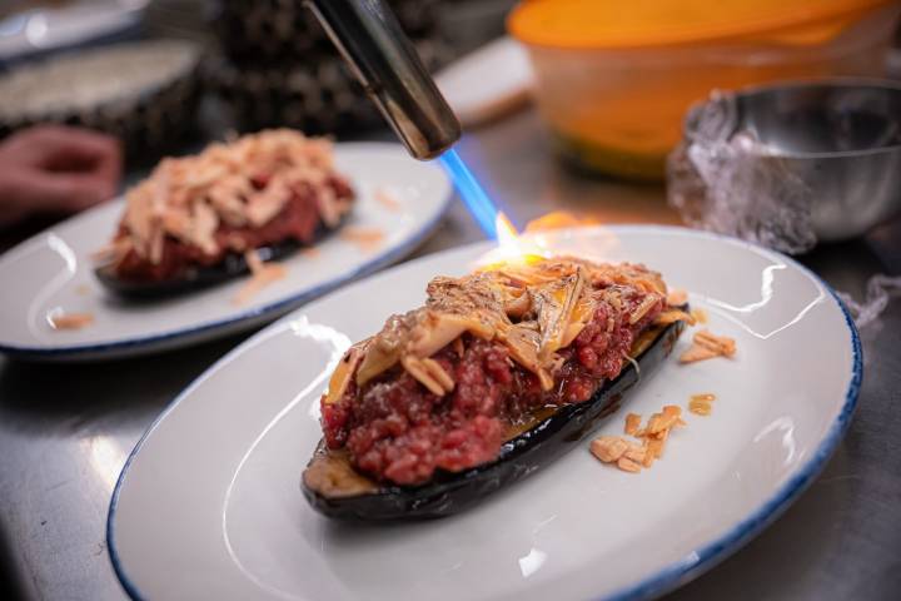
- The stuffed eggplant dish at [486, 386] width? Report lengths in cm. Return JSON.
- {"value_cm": 8.1}
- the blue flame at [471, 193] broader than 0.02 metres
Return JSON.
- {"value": false}
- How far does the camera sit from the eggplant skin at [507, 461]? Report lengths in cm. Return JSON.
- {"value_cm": 44.5}
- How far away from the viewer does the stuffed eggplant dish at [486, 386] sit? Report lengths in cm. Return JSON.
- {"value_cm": 45.1}
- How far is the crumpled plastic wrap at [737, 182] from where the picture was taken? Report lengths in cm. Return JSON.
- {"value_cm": 59.3}
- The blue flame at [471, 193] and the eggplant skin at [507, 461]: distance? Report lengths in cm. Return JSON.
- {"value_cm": 13.2}
